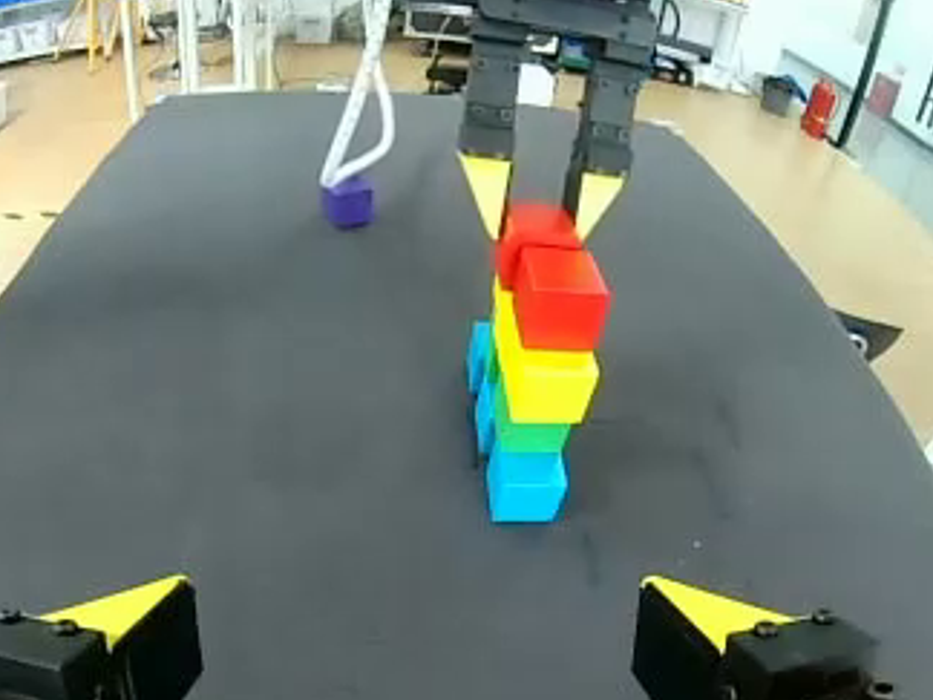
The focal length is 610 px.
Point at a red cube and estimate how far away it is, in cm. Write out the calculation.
Position in the image: (565, 301)
Endpoints: (561, 249), (561, 350)
Apparent size = 350 - 249 = 101 px
Real size ~ 4.1 cm
Distance from the camera = focal length * real size / apparent size = 610 * 4.1 / 101 = 24.8 cm
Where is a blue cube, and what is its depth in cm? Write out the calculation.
Position in the image: (525, 482)
Endpoints: (488, 485), (565, 485)
Apparent size = 565 - 488 = 77 px
Real size ~ 3.5 cm
Distance from the camera = focal length * real size / apparent size = 610 * 3.5 / 77 = 27.7 cm
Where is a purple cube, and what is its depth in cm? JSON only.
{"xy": [346, 200], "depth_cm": 44.4}
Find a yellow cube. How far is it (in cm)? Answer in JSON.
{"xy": [545, 381], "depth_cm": 23.8}
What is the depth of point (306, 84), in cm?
288.4
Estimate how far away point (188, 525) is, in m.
0.262
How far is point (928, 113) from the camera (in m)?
2.843
